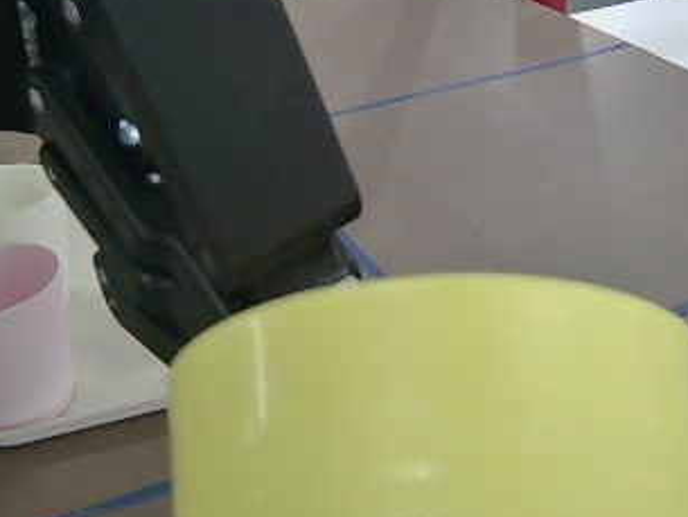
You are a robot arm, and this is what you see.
Question: What depth does the camera see pixel (664,28) at?
(1) 1377 millimetres (2) 834 millimetres
Answer: 1

Question: how far is it pixel (664,28) to the cup at pixel (445,515)
(1) 1372 millimetres (2) 2841 millimetres
Answer: 1

Question: Which has the lower depth value, pixel (510,233) or the cup at pixel (445,515)?
(1) the cup at pixel (445,515) (2) pixel (510,233)
Answer: 1

Question: Tell me the distance between the camera and pixel (285,509).
(1) 120 millimetres (2) 202 millimetres
Answer: 1

Question: how much farther is pixel (68,170) compared to pixel (477,351)
(1) 153 millimetres (2) 224 millimetres (3) 72 millimetres (4) 105 millimetres
Answer: 4

Question: Pixel (382,66) closer than 500 millimetres to the lens?
(1) No (2) Yes
Answer: 1

